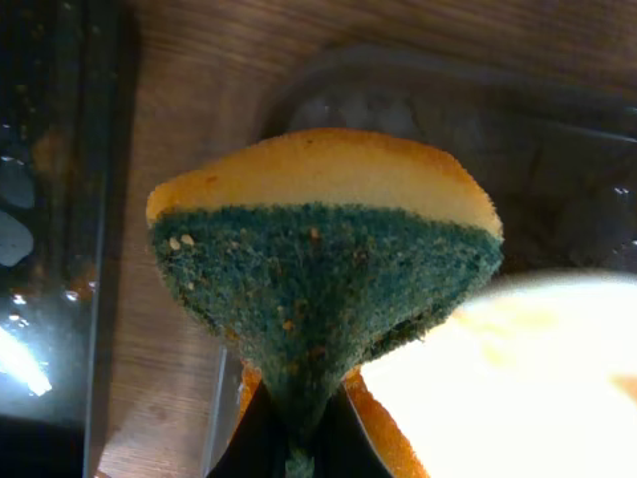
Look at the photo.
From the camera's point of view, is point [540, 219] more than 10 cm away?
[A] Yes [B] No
[A] Yes
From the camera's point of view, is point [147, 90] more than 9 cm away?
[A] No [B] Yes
[B] Yes
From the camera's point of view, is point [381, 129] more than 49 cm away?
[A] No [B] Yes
[A] No
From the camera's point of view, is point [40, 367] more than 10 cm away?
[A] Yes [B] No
[A] Yes
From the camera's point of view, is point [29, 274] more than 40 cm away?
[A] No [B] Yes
[A] No
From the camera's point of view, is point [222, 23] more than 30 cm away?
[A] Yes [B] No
[B] No
